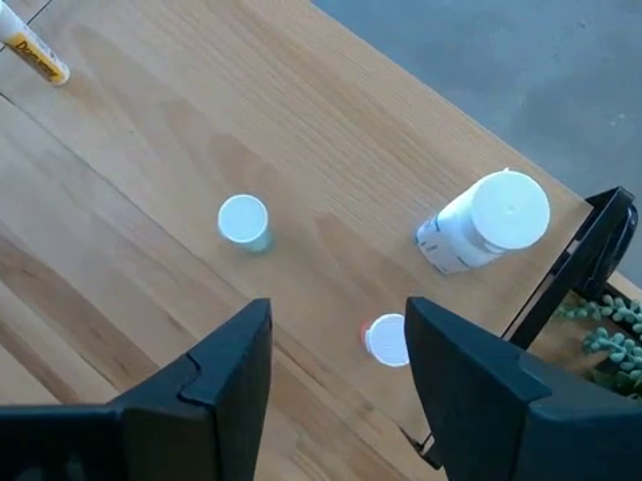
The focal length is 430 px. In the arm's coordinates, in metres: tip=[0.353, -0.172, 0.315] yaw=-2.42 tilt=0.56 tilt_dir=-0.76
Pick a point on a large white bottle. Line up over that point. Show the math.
Large white bottle: pixel (486, 222)
Spot straight below the gripper: (335, 322)
Gap right in the image ≈ 0.071 m
Gap up in the image ≈ 0.046 m
Image right, in the arm's axes = (cos(yaw), sin(yaw)) = (cos(-2.42), sin(-2.42)) = (-0.751, -0.661)
Image up, in the arm's axes = (-sin(yaw), cos(yaw)) = (0.661, -0.751)
Move = gap right × image right + gap up × image up = 0.071 × (-0.751, -0.661) + 0.046 × (0.661, -0.751) = (-0.023, -0.081) m
Target = tip + move = (0.353, -0.172) + (-0.023, -0.081) = (0.330, -0.253) m
Distance to move = √((-0.023)² + (-0.081)²) = 0.084 m
Lined up to begin with (within 0.02 m)? 0.084 ≥ 0.02, so no
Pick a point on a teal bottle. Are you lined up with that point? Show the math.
Teal bottle: pixel (245, 222)
Spot straight below the gripper: (335, 322)
Gap right in the image ≈ -0.048 m
Gap up in the image ≈ 0.051 m
Image right, in the arm's axes = (cos(yaw), sin(yaw)) = (cos(-2.42), sin(-2.42)) = (-0.751, -0.661)
Image up, in the arm's axes = (-sin(yaw), cos(yaw)) = (0.661, -0.751)
Move = gap right × image right + gap up × image up = -0.048 × (-0.751, -0.661) + 0.051 × (0.661, -0.751) = (0.070, -0.007) m
Target = tip + move = (0.353, -0.172) + (0.070, -0.007) = (0.423, -0.179) m
Distance to move = √(0.070² + (-0.007)²) = 0.070 m
Lined up (within 0.02 m)? 0.070 ≥ 0.02, so no
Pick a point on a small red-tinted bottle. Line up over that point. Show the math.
Small red-tinted bottle: pixel (385, 341)
Spot straight below the gripper: (335, 322)
Gap right in the image ≈ 0.025 m
Gap up in the image ≈ -0.010 m
Image right, in the arm's axes = (cos(yaw), sin(yaw)) = (cos(-2.42), sin(-2.42)) = (-0.751, -0.661)
Image up, in the arm's axes = (-sin(yaw), cos(yaw)) = (0.661, -0.751)
Move = gap right × image right + gap up × image up = 0.025 × (-0.751, -0.661) + (-0.010) × (0.661, -0.751) = (-0.025, -0.009) m
Target = tip + move = (0.353, -0.172) + (-0.025, -0.009) = (0.328, -0.181) m
Distance to move = √((-0.025)² + (-0.009)²) = 0.027 m
Lined up to begin with (within 0.02 m)? 0.027 ≥ 0.02, so no
